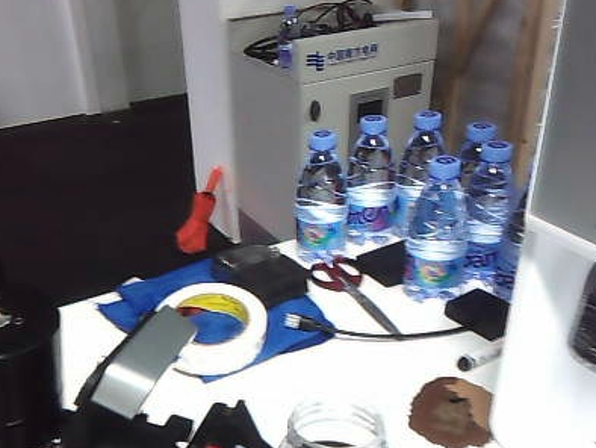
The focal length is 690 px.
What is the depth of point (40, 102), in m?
4.038
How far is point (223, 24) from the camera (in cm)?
228.4
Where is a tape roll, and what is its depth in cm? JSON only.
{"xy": [203, 359], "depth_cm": 68.6}
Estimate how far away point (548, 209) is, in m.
0.470
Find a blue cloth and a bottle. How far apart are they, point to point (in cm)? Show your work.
Blue cloth: pixel (142, 295), depth ~ 82.6 cm
Bottle: pixel (434, 245), depth ~ 78.5 cm
Offset in the image plane ~ 34.5 cm
Depth offset = 82.6 - 78.5 = 4.1 cm
Total distance = sqrt(offset in the image plane**2 + depth offset**2) = sqrt(34.5**2 + 4.1**2) = 34.7 cm
